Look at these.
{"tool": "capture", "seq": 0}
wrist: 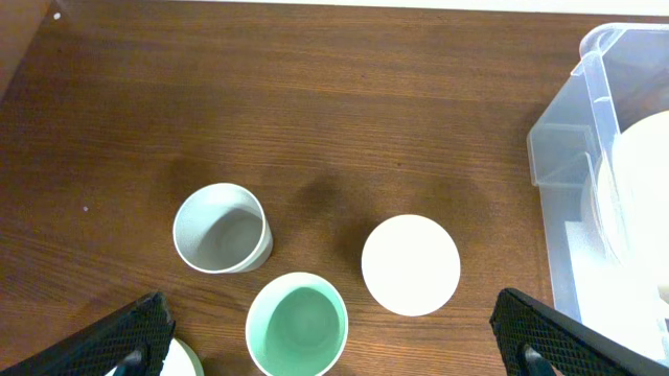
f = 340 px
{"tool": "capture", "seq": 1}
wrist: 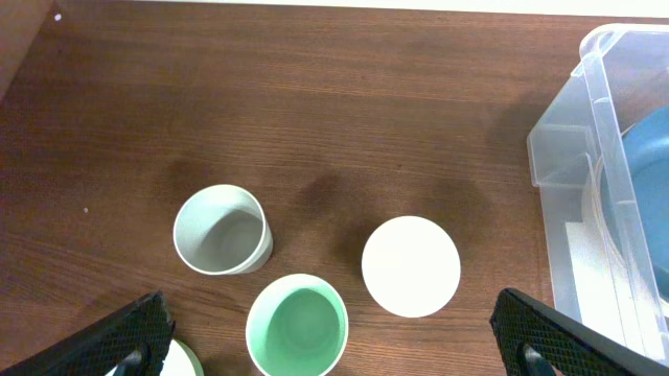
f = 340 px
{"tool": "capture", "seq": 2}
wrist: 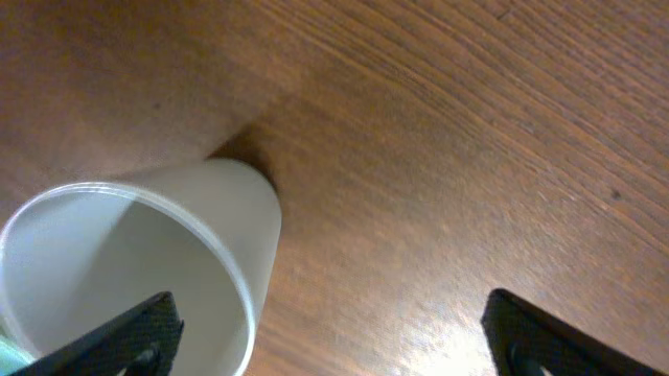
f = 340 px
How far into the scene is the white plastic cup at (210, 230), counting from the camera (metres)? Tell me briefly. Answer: The white plastic cup at (210, 230) sits about 0.094 m away.
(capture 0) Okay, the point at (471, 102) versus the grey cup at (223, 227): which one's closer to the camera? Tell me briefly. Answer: That would be the grey cup at (223, 227).
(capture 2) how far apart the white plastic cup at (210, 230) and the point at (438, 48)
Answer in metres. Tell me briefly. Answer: Somewhere around 0.123 m.
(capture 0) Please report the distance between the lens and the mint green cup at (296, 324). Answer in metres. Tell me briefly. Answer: That's 0.330 m.
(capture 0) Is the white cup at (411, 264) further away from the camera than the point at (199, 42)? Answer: no
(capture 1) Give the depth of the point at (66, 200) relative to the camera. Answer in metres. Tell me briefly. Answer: 0.395 m from the camera.
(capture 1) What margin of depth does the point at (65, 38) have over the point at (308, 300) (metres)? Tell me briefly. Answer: The point at (65, 38) sits 0.153 m further back.
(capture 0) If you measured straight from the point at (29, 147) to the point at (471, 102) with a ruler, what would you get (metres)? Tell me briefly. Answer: It comes to 0.553 m.
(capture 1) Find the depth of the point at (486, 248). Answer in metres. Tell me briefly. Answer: Its depth is about 0.352 m.
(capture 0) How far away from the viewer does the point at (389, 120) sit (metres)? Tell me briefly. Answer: Approximately 0.410 m.
